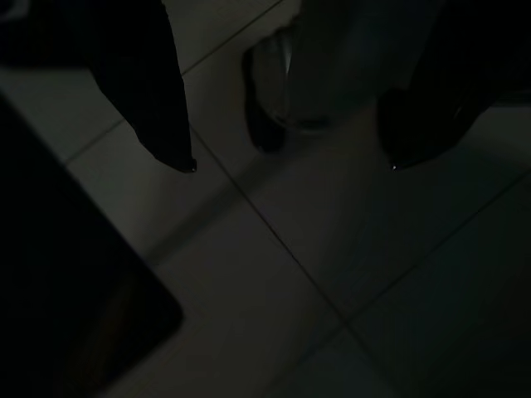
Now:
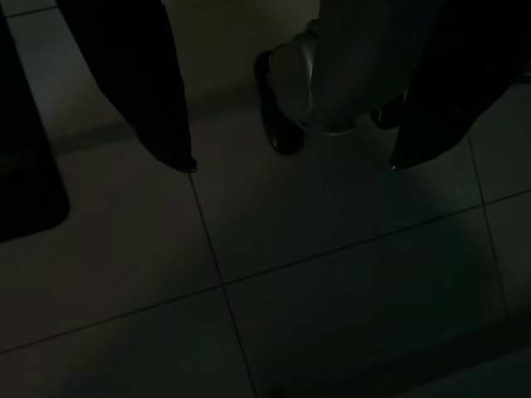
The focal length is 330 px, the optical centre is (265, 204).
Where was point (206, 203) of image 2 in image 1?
[315, 259]
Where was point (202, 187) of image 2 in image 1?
[306, 247]
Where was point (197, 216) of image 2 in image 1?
[312, 275]
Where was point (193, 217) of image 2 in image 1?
[309, 277]
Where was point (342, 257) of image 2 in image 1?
[456, 252]
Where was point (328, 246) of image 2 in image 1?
[439, 248]
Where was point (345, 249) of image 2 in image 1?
[456, 244]
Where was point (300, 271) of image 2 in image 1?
[424, 282]
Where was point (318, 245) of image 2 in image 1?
[430, 251]
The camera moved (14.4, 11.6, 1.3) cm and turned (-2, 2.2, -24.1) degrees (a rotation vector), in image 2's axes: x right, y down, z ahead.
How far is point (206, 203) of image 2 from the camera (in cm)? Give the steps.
In image 1: (315, 259)
Lens distortion: small
Corrected for the turn = (315, 259) rotated by (2, -2.2, 24.1) degrees = (278, 260)
Disparity in x = 278 - 206 = 72 px
Pixels from centre = 278 - 265 = 13 px
Depth = (focal length · move right - pixels from centre · move ahead) / disparity = (330 · 14.4 - 13 · 1.3) / 72 = (4752 - 16.9) / 72 = 4735.1 / 72 = 65.8 cm
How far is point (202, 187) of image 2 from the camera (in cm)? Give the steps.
In image 1: (306, 247)
Lens distortion: small
Corrected for the turn = (306, 247) rotated by (2, -2.2, 24.1) degrees = (275, 246)
Disparity in x = 275 - 202 = 73 px
Pixels from centre = 275 - 265 = 10 px
Depth = (focal length · move right - pixels from centre · move ahead) / disparity = (330 · 14.4 - 10 · 1.3) / 73 = (4752 - 13) / 73 = 4739 / 73 = 64.9 cm
